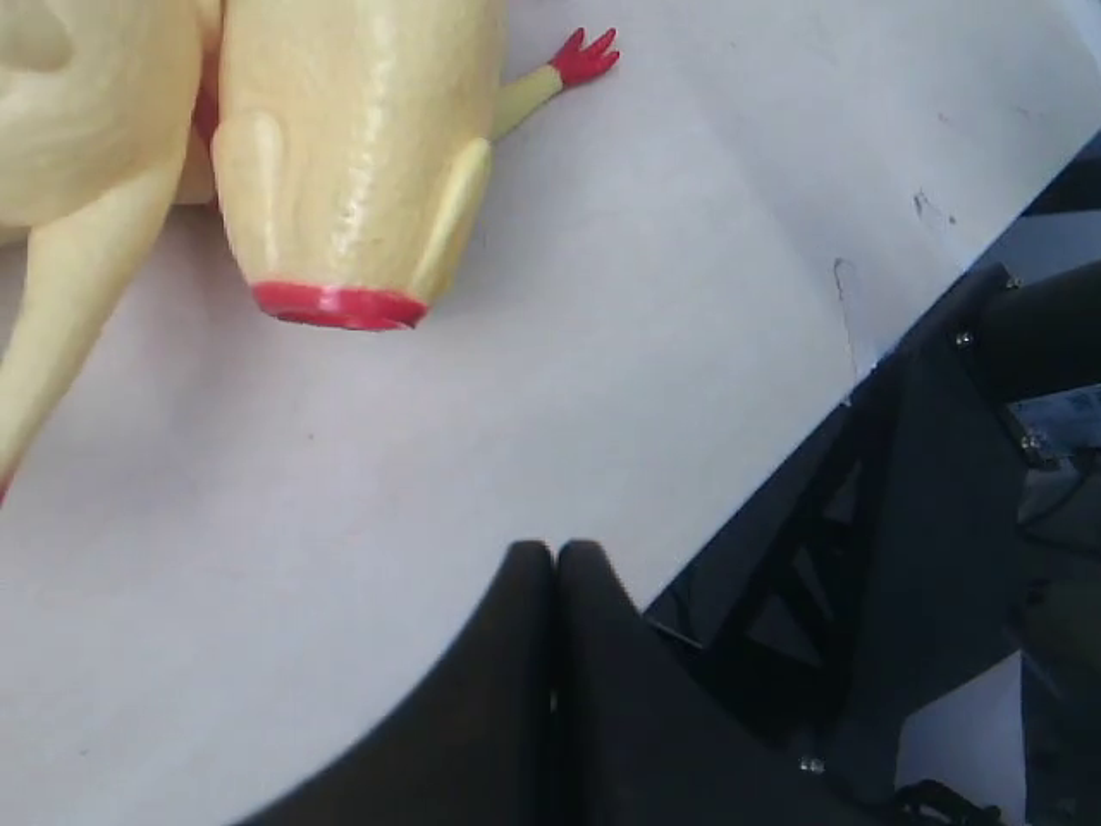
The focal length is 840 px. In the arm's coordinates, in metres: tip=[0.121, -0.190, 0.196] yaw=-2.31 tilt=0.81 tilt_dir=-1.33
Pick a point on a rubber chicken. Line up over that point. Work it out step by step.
Rubber chicken: pixel (346, 119)
Spot straight below the gripper: (243, 613)
Error right in the image ~ -0.009 m, ignoring height (the point only appears right of the landing spot because of the viewpoint)
Error up in the image ~ 0.127 m
Image right, in the arm's axes = (cos(yaw), sin(yaw)) = (cos(-2.31), sin(-2.31)) = (-0.674, -0.739)
Image up, in the arm's axes = (-sin(yaw), cos(yaw)) = (0.739, -0.674)
Move = error right * image right + error up * image up = -0.009 * (-0.674, -0.739) + 0.127 * (0.739, -0.674) = (0.100, -0.079) m
Goal = tip + move = (0.121, -0.190) + (0.100, -0.079) = (0.221, -0.269) m
Distance to move = sqrt(0.100**2 + (-0.079)**2) = 0.127 m
Lined up already (within 0.02 m)? 0.127 >= 0.02, so no
